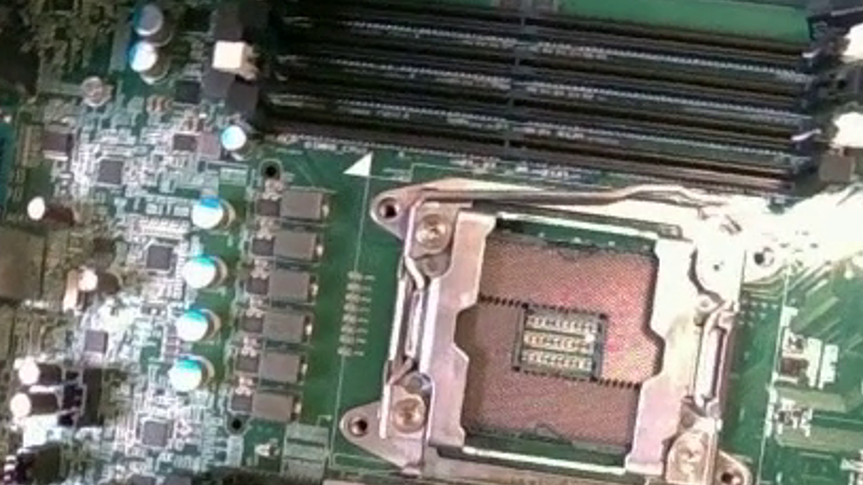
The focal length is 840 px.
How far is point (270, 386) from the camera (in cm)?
21.5
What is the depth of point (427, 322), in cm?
20.5
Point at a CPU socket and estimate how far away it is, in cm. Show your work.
Location: (560, 344)
Edge pixels: (390, 335), (729, 349)
Apparent size = √((729 − 390)² + (349 − 335)²) = 339 px
Physical size ≈ 8.3 cm
Distance from the camera = focal length × physical size / apparent size = 840 × 8.3 / 339 = 20.6 cm
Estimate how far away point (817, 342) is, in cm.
20.4
